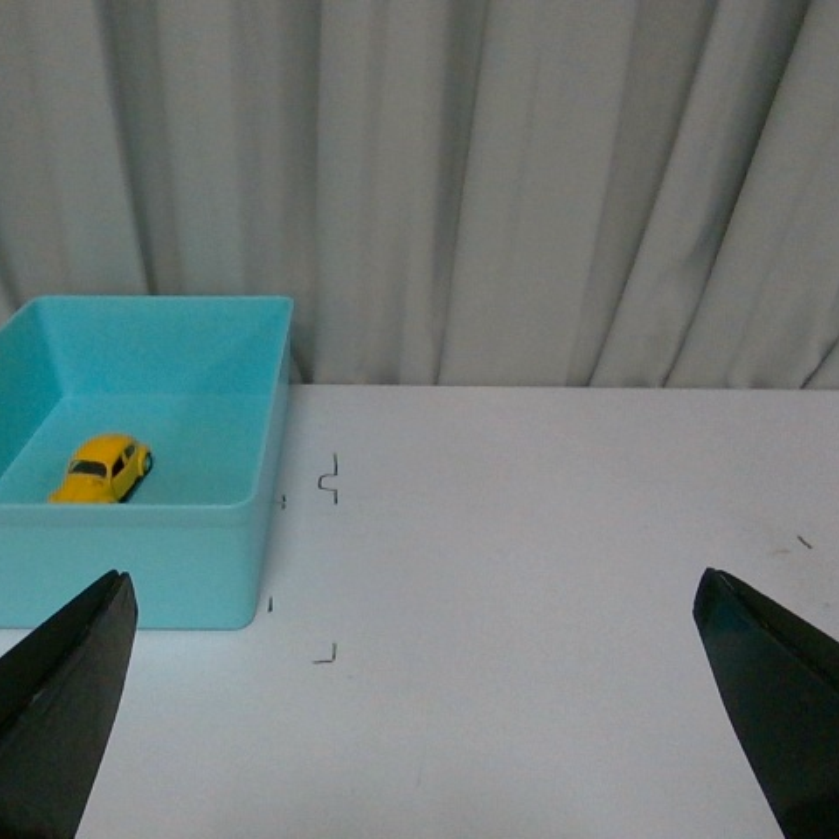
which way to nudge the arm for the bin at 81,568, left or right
Left!
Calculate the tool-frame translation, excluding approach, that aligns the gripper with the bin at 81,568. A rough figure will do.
Left 15 cm, then down 19 cm.
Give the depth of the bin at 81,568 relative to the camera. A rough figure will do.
39 cm.
